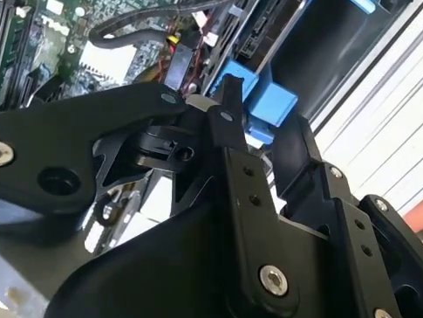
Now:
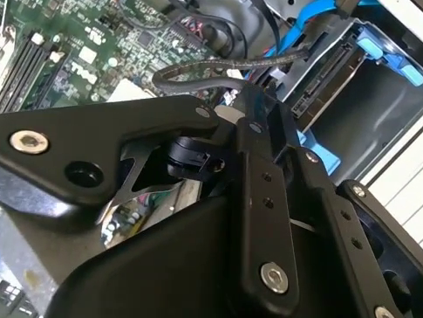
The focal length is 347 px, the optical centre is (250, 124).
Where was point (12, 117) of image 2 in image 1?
on the gripper
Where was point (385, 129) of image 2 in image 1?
[345, 60]
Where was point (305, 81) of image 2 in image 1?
[253, 18]
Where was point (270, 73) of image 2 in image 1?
[228, 11]
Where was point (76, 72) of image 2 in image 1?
[47, 25]
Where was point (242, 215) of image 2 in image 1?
on the gripper
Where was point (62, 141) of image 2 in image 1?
on the gripper
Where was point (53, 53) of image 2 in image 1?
[18, 9]
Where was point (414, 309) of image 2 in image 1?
on the gripper
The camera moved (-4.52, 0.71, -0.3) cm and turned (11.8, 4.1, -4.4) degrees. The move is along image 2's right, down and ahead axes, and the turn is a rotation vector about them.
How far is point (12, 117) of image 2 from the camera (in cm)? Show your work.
Match in image 1: it moves with the camera, so can't triangulate
Estimated depth ≈ 7.2 cm
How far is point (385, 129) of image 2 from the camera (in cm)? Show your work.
Match in image 1: (345, 60)
Lens distortion: small
Corrected for the turn = (345, 60) rotated by (-11.8, -4.1, 4.4) degrees = (319, 139)
Disparity in x = 319 − 385 = -66 px
Pixels from centre = 319 − 250 = 69 px
Depth = (focal length × move right − pixels from centre × move ahead) ÷ disparity = (347 × (-4.52) − 69 × (-0.3)) ÷ (-66) = (-1568.44 − (-20.7)) ÷ (-66) = -1547.74 ÷ (-66) = 23.5 cm
